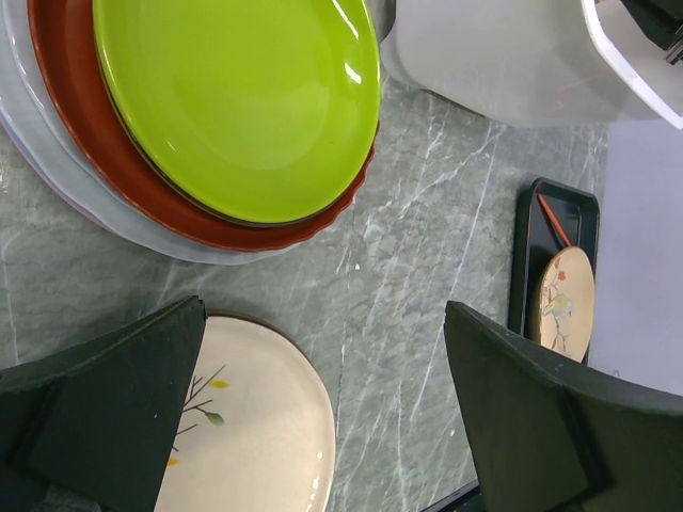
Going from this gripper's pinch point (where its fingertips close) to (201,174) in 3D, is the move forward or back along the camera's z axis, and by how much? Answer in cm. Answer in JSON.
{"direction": "forward", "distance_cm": 3.1}

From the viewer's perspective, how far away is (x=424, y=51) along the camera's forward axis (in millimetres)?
314

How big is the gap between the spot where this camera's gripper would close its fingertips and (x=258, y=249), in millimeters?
69

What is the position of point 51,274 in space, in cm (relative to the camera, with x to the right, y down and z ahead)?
(-14.8, 0.8, 21.2)

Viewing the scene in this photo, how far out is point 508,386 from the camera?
92 mm

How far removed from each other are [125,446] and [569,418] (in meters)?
0.093

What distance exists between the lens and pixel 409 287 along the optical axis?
0.397 m

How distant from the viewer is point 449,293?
44.2 centimetres

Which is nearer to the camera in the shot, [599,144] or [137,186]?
[137,186]

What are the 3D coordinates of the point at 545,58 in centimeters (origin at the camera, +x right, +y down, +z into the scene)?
(13.3, -12.9, 26.6)

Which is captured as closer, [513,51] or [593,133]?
[513,51]

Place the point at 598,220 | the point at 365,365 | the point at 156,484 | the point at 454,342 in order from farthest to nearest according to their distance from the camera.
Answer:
the point at 598,220 > the point at 365,365 > the point at 454,342 > the point at 156,484

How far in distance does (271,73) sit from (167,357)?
0.147 meters

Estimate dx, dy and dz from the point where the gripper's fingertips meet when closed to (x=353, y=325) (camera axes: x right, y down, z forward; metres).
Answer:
(0.018, 0.039, 0.205)

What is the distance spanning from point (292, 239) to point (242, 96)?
73 millimetres

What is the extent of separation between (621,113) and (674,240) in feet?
1.570

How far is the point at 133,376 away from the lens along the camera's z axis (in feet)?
0.326

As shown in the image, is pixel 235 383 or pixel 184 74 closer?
pixel 184 74

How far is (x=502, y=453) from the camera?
95 mm

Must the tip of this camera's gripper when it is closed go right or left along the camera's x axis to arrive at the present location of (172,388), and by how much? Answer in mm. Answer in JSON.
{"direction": "left", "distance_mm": 43}

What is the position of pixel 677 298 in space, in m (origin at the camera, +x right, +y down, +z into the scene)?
(0.564, 0.066, 0.691)

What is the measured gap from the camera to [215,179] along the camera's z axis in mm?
185

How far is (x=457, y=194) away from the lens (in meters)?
0.439

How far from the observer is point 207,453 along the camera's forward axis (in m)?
0.244

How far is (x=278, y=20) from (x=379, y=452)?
35.5 centimetres

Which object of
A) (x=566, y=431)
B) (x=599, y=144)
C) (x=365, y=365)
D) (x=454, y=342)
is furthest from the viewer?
(x=599, y=144)

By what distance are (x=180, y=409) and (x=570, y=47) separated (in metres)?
0.279
